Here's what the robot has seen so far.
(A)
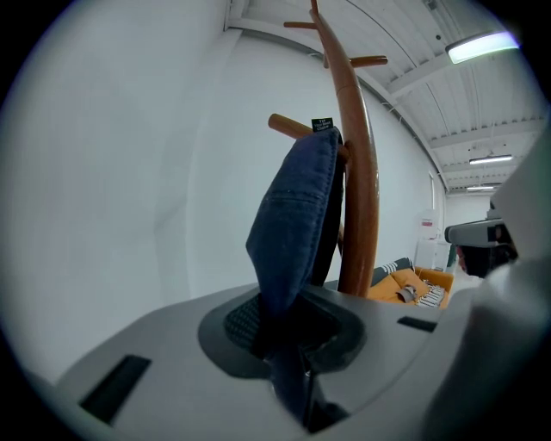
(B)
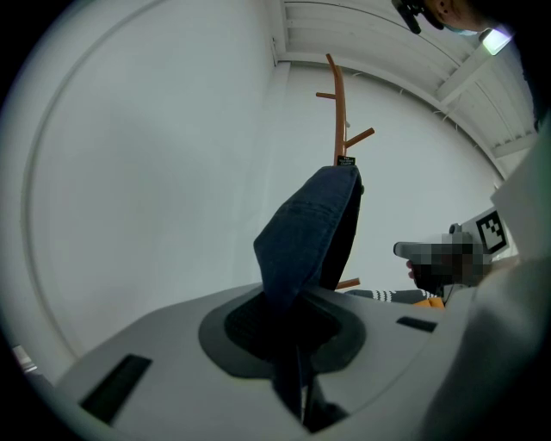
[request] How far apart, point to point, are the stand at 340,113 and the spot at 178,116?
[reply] about 0.520 meters
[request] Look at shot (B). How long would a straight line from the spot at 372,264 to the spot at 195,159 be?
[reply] about 1.205 meters
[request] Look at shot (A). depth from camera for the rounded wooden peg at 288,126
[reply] about 0.118 meters
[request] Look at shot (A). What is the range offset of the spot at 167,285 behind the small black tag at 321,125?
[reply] about 0.337 meters
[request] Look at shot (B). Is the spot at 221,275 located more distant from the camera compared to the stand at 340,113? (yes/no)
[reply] yes
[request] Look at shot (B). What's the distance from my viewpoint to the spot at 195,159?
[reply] about 0.429 meters
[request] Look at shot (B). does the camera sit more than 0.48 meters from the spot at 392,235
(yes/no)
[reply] yes
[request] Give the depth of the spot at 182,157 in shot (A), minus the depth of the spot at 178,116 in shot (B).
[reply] 0.165 meters
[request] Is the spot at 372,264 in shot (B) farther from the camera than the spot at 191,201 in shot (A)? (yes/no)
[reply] yes
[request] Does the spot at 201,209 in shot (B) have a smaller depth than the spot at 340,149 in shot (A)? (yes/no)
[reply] no
